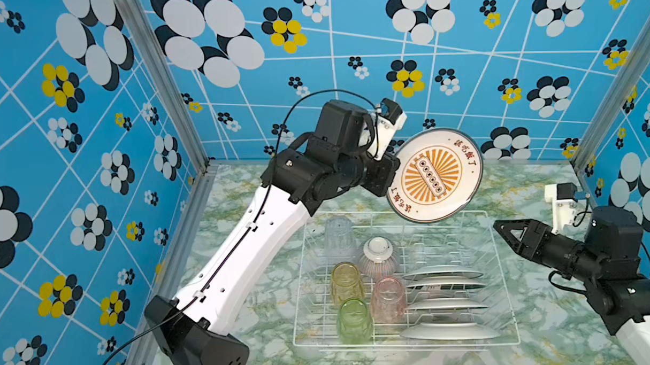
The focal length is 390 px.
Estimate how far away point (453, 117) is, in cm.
115.2
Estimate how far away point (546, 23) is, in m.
0.93
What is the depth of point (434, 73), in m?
1.04
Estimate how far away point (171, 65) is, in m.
1.01
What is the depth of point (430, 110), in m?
1.13
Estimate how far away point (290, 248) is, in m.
1.03
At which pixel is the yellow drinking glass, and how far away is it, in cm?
(345, 279), 93.6 cm
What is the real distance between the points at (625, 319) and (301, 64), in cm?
87.0
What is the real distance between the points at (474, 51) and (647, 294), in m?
0.68
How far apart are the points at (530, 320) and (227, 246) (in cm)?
73.2
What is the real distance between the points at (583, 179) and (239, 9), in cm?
109.9
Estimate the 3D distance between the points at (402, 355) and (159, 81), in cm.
89.7
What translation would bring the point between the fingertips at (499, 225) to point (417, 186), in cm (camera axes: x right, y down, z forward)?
-15.3, -7.4, 2.4
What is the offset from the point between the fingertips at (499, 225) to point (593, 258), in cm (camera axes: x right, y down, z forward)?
9.4, 4.0, -14.2
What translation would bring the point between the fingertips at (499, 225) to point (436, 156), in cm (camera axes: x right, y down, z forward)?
-12.0, -13.0, 0.2
